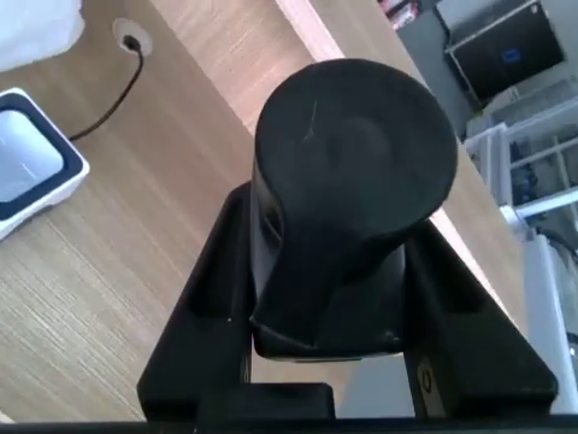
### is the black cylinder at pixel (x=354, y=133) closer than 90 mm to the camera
Yes

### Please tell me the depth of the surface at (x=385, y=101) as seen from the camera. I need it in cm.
6.6

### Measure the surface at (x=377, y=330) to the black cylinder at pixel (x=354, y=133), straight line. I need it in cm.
4.4

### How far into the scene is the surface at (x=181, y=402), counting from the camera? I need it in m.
0.066

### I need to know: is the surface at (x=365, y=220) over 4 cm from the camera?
Yes

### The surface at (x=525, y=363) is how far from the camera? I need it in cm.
7.0

